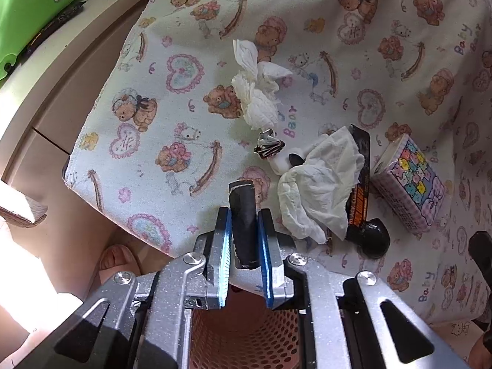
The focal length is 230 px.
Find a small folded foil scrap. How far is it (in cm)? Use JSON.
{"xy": [269, 146], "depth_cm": 15.4}
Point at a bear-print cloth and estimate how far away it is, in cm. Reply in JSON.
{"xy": [354, 1], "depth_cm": 14.1}
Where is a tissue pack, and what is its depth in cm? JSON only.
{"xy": [408, 185], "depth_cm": 14.2}
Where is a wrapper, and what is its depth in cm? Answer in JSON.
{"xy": [243, 224], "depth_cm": 11.8}
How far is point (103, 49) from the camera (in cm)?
21.9
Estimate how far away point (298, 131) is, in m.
0.18
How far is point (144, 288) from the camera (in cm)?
6.7
